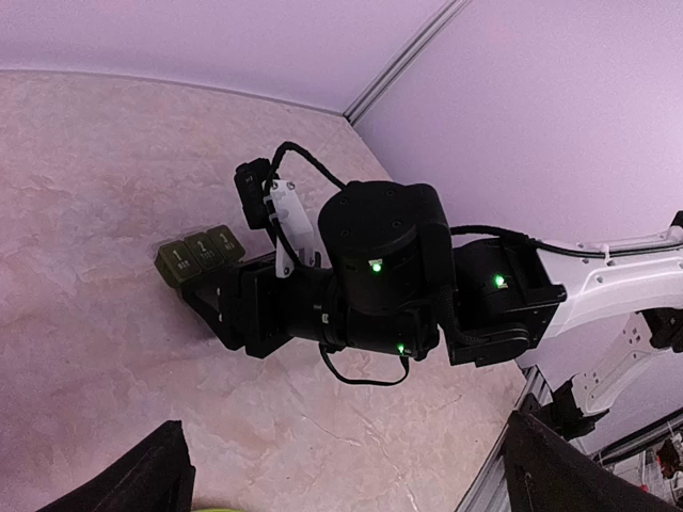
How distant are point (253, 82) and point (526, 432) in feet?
2.311

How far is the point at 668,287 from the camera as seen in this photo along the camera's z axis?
0.220 meters

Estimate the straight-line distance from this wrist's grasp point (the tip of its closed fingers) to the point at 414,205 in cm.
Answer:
14.0

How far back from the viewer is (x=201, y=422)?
0.267 metres

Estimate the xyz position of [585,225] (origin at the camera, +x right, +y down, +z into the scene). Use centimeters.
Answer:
(47.5, -6.1, 63.4)

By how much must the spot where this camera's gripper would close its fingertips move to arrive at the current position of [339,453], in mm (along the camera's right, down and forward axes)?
(-4, 138, 233)

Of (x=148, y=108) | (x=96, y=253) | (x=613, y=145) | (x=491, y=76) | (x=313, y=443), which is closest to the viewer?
(x=96, y=253)

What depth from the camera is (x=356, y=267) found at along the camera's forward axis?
0.203 m

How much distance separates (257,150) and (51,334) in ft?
1.296

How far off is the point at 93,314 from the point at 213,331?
104mm

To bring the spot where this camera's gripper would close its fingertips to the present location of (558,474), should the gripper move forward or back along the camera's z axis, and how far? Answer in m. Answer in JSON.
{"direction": "back", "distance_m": 0.030}

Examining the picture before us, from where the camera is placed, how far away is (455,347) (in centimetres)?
21.3

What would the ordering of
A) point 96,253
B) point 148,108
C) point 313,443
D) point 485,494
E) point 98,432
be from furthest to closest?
point 148,108 → point 485,494 → point 313,443 → point 96,253 → point 98,432

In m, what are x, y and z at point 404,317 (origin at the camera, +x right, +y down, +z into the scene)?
(0.040, 0.039, 0.239)

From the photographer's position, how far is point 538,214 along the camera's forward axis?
2.268ft

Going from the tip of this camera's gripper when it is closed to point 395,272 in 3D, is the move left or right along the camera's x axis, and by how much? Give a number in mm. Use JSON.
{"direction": "right", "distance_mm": 28}

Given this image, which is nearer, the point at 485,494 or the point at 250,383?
the point at 250,383

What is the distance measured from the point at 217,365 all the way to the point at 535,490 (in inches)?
11.20

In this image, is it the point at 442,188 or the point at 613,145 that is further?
the point at 442,188

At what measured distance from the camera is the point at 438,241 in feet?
0.666

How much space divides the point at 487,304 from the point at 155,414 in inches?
9.87

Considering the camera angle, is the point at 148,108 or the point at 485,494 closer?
the point at 485,494

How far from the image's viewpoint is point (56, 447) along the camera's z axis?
7.14 inches

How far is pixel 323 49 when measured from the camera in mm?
663

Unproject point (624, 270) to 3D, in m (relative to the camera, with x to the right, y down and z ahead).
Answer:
(0.201, 0.010, 0.217)

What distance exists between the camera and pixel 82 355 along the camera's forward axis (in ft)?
0.765

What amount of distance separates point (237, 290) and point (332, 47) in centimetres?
60.1
